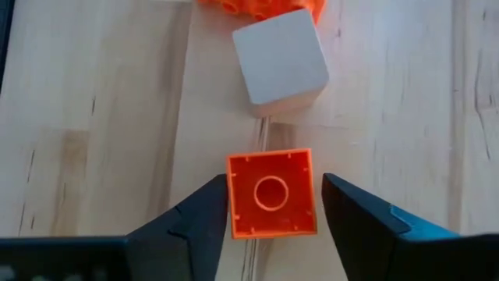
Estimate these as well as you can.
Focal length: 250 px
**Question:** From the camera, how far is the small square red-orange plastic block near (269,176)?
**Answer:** 9.6 centimetres

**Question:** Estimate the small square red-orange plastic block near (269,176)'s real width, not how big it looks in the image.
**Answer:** 3.1 centimetres

